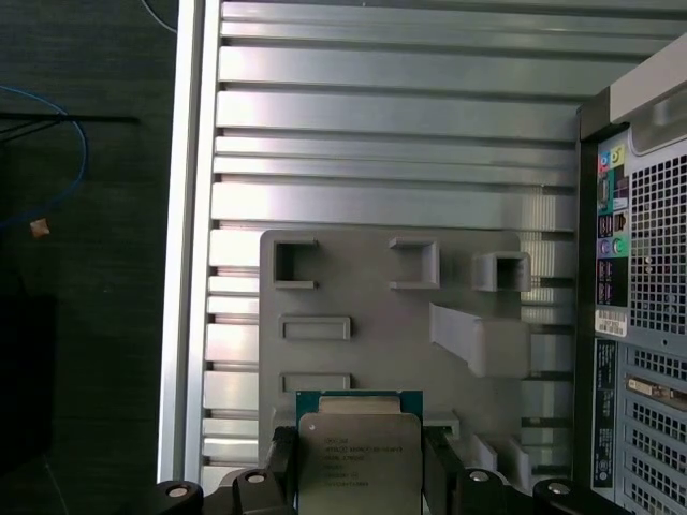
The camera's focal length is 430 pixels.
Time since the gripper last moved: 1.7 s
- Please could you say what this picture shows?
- It shows a gripper holding a computer processor above a grey fixture on a ribbed metal table, beside the back of a desktop computer.
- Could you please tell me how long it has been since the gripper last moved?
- 1.7 seconds
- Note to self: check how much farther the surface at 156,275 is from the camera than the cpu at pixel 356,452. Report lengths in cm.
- around 106.0 centimeters
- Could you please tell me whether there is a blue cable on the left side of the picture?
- Yes, a thin blue cable curves across the dark area on the left.
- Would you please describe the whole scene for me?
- A gripper at the bottom of the view holds a processor chip over a grey plate with several raised holders. The plate rests on a ribbed metal surface, with a dark floor to the left. On the right is the back of a computer case with colourful ports and ventilation holes.
